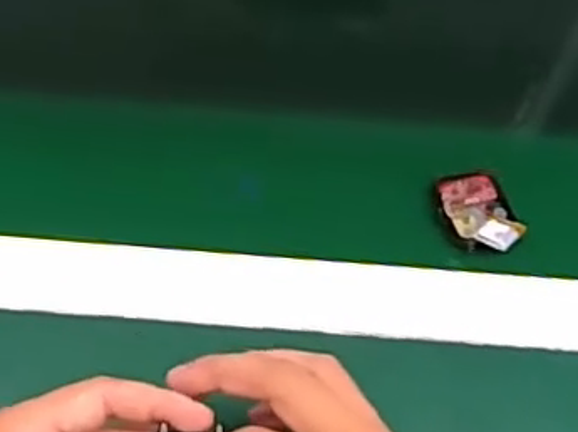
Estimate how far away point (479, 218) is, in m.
0.518
